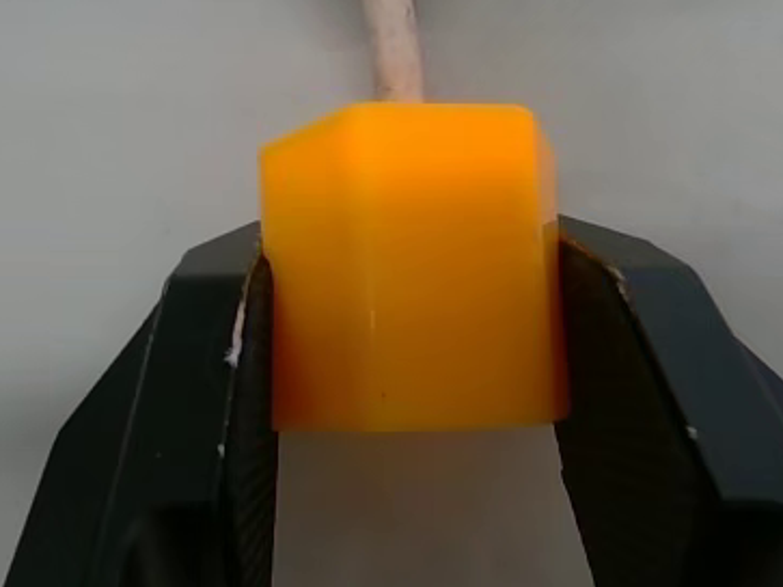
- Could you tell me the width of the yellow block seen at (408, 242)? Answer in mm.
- 27 millimeters
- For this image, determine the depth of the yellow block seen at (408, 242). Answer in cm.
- 7.6 centimeters
